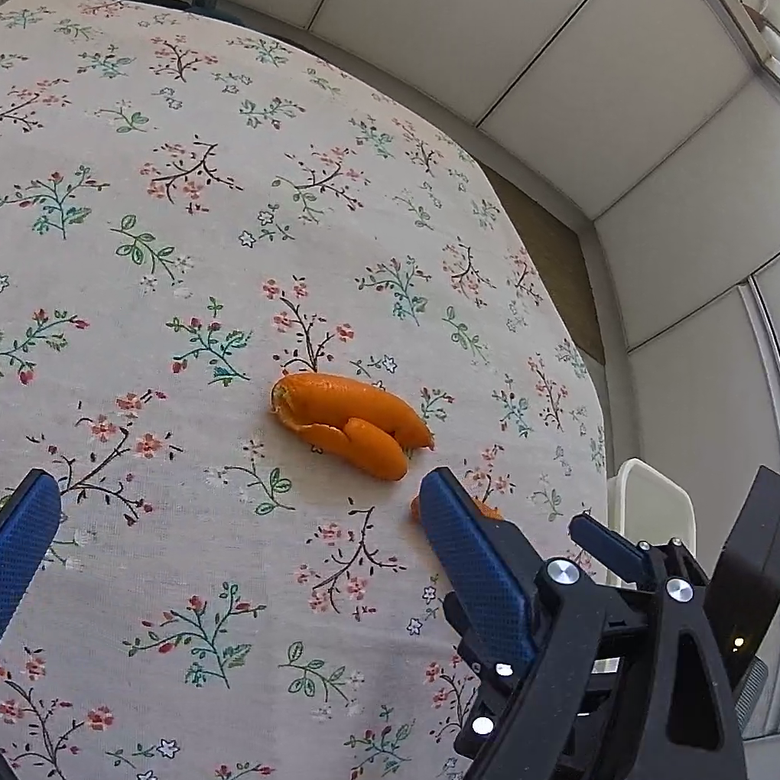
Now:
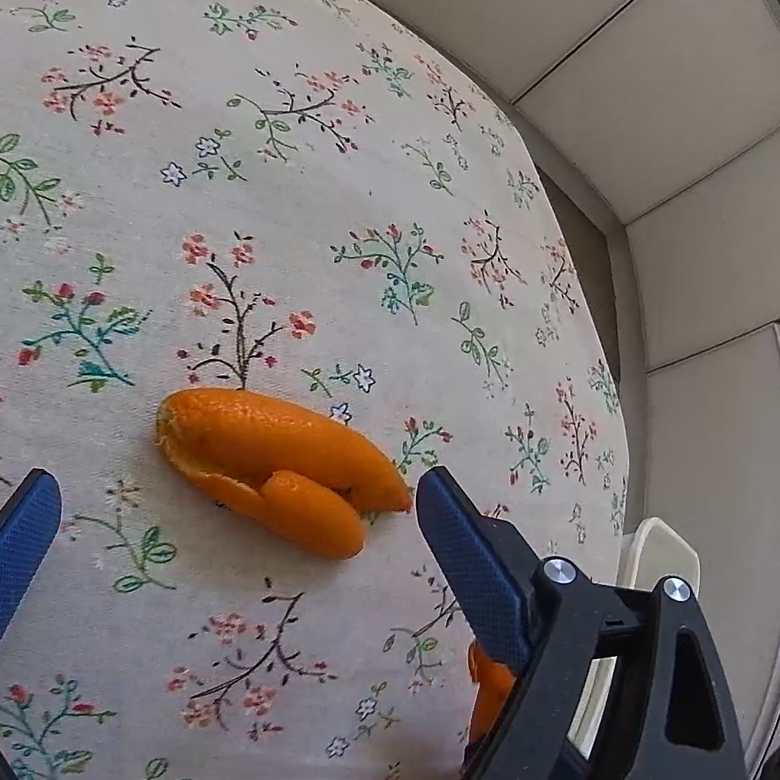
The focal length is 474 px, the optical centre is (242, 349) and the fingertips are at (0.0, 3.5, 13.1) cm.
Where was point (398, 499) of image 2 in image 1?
[424, 438]
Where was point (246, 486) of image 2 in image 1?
[335, 428]
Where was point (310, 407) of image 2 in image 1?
[362, 382]
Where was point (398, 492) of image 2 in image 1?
[424, 433]
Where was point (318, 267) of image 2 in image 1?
[349, 293]
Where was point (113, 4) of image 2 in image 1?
[173, 107]
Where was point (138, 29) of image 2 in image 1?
[197, 128]
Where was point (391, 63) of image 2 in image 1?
[376, 131]
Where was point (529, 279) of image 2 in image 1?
[497, 284]
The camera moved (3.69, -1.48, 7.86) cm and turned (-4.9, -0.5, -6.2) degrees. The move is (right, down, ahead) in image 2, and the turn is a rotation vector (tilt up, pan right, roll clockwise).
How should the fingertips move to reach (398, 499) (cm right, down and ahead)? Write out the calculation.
In image 1: (424, 438)
Lens distortion: significant, but it mostly cancels in the depth
Corrected for the turn = (424, 438) rotated by (4.9, 0.5, 6.2) degrees = (418, 416)
Disparity in y = 416 - 499 = -83 px
Pixels from centre = 416 - 349 = 67 px
Depth = (focal length * move down - pixels from centre * move ahead) / disparity = (474 * (-1.48) - 67 * 7.86) / (-83) = (-701.52 - 526.62) / (-83) = -1228.14 / (-83) = 14.8 cm
Right of the camera: about 5.2 cm
Down from the camera: about 5.1 cm
Offset = (right, down, depth) - fingertips = (5.2, 5.1, 14.8) - (0.0, 3.5, 13.1) = (5.2, 1.6, 1.7) cm
If I closed now, would that point be between the fingertips? no
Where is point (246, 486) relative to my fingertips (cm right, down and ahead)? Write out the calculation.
In image 1: (335, 428)
Lens distortion: small
Corrected for the turn = (335, 428) rotated by (4.9, 0.5, 6.2) degrees = (331, 397)
Disparity in y = 397 - 486 = -89 px
Pixels from centre = 397 - 349 = 48 px
Depth = (focal length * move down - pixels from centre * move ahead) / disparity = (474 * (-1.48) - 48 * 7.86) / (-89) = (-701.52 - 377.28) / (-89) = -1078.8 / (-89) = 12.1 cm
Right of the camera = (x - centre x) * depth / focal length = (246 - 242) * 12.1 / 474 = 0.1 cm
Down from the camera = (y - centre y) * depth / focal length = (486 - 349) * 12.1 / 474 = 3.5 cm
Offset = (right, down, depth) - fingertips = (0.1, 3.5, 12.1) - (0.0, 3.5, 13.1) = (0.1, 0.0, -1.0) cm
If I closed now, would that point be between the fingertips? yes
